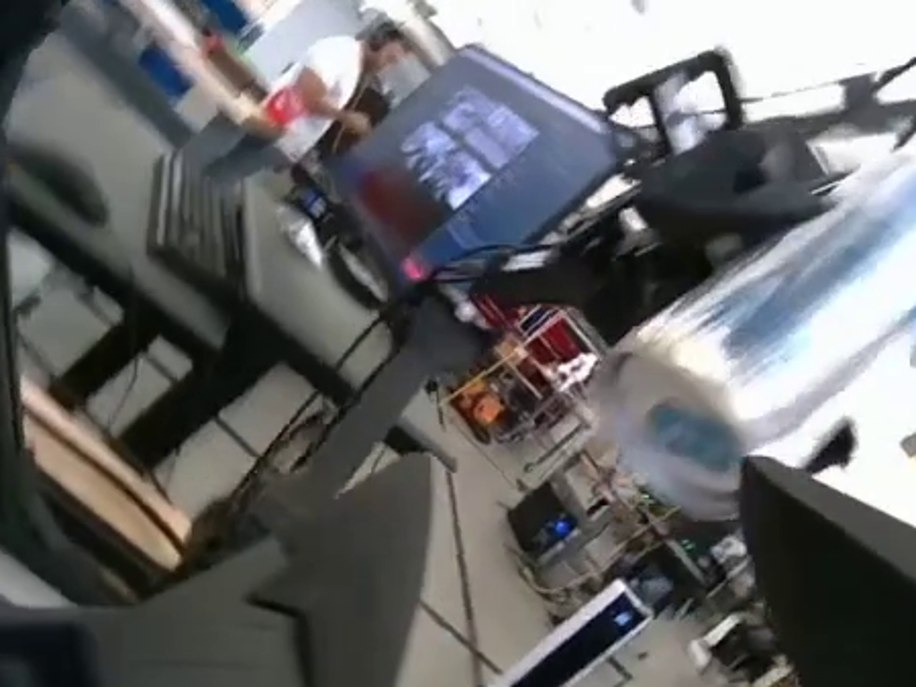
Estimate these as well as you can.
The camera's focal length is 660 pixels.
measured fingertip distance to the silver canned beverage at pixel (715, 380): 5.1 centimeters
